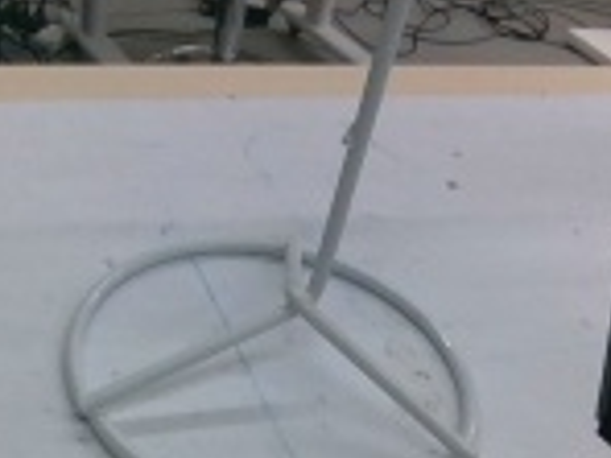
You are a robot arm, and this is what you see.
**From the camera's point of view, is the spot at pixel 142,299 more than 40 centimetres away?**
No.

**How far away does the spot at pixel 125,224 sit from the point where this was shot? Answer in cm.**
36.2 centimetres.

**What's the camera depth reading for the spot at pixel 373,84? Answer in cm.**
25.3 centimetres.

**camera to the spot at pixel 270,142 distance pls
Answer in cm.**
44.7 centimetres.

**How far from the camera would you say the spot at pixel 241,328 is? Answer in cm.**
30.5 centimetres.

